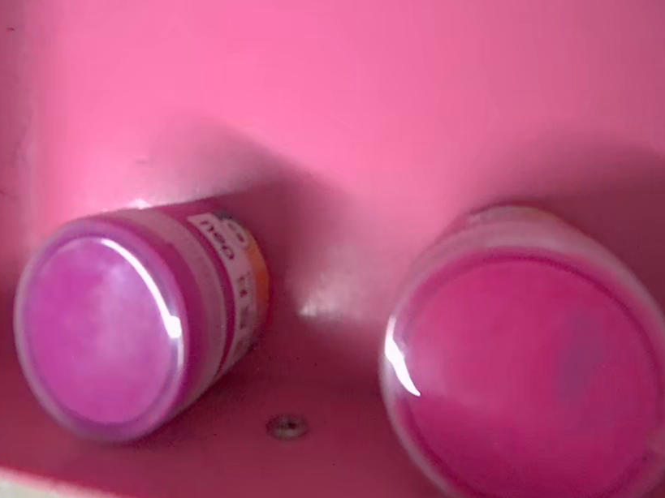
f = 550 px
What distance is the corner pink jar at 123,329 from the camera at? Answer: About 75 mm.
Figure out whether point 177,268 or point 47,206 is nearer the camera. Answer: Point 177,268.
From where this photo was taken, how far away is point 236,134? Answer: About 98 mm.
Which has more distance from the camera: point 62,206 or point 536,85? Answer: Point 62,206.
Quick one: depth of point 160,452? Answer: About 79 mm.
